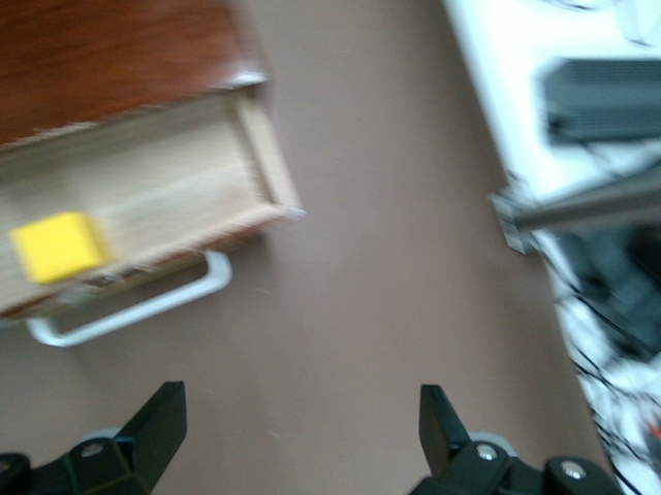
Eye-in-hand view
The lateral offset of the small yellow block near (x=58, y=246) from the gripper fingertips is 21.1 centimetres left.
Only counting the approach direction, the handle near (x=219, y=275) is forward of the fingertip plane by 21.2 centimetres.
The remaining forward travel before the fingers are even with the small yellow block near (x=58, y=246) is 16.6 centimetres.
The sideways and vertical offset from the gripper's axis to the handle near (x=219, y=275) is 9.3 centimetres left and 1.0 centimetres up.
